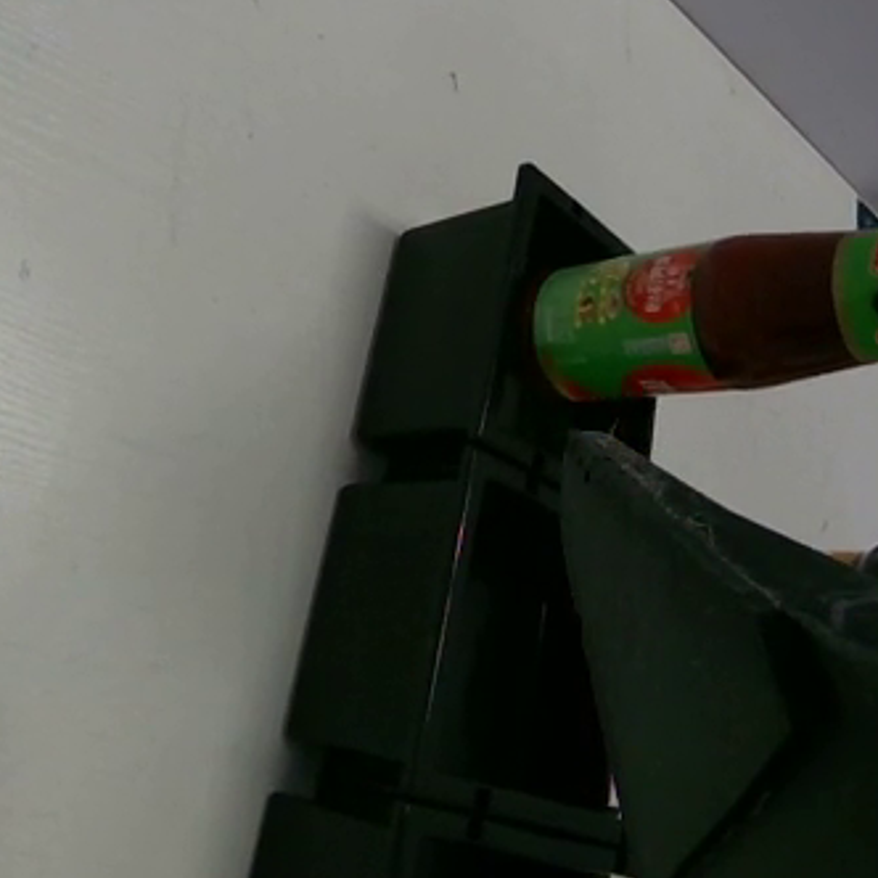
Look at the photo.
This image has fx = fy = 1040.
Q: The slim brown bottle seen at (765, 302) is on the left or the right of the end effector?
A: right
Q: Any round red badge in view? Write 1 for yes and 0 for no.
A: 1
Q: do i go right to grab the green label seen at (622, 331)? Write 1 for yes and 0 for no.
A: 1
